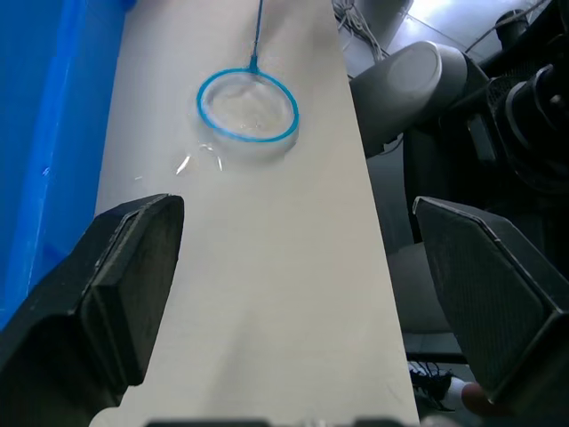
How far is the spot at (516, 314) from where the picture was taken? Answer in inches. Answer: About 2.4 in from the camera.
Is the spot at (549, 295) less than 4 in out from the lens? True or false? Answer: true
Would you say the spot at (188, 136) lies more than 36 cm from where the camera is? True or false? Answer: false
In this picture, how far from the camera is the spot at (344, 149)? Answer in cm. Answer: Depth: 26.5 cm.
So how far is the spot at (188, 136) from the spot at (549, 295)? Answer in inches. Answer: Around 9.0 in, point to point.
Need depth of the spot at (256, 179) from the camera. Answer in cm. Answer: The depth is 24.0 cm.
